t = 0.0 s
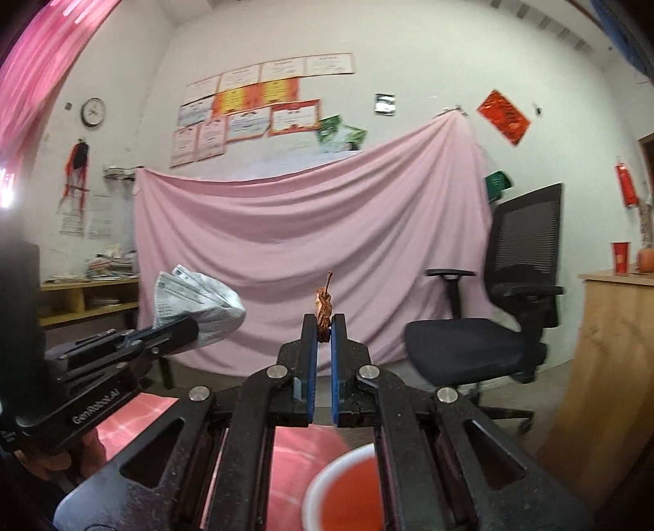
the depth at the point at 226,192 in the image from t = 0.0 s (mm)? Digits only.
1123

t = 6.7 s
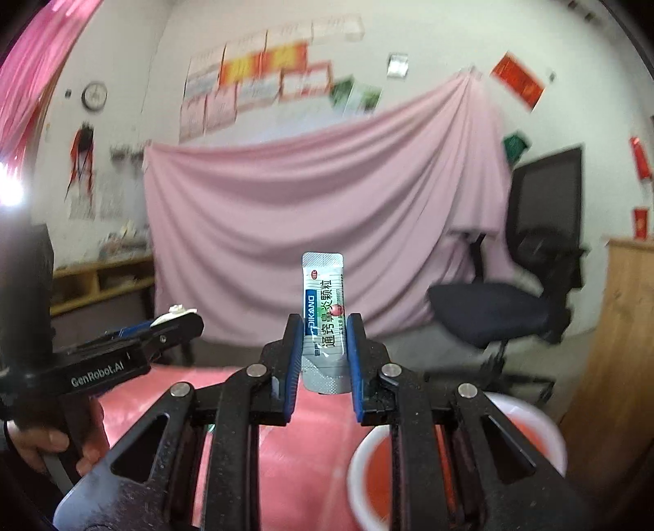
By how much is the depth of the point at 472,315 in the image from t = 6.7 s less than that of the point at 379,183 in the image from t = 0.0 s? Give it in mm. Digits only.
511

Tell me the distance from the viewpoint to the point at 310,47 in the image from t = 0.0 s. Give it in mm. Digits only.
1152

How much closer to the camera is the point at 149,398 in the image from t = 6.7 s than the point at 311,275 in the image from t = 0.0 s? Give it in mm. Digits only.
773

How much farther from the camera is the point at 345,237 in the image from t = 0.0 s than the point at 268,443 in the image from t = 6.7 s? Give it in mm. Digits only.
827

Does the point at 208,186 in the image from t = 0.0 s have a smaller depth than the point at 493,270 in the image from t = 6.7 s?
no

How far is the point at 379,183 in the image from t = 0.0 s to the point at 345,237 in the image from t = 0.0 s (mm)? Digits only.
291

